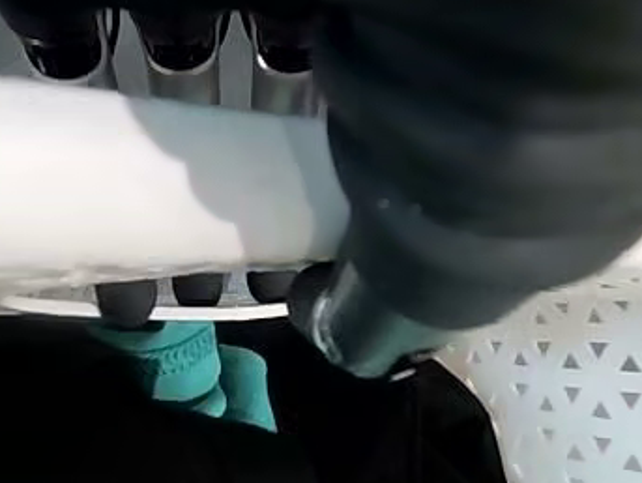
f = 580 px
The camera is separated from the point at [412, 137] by 6.6 centimeters.
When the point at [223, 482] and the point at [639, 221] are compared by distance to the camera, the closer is the point at [639, 221].
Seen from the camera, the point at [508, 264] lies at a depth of 7.7 centimeters.
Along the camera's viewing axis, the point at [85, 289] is 10.7 centimeters out.
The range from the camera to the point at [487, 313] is 8.8 centimeters.
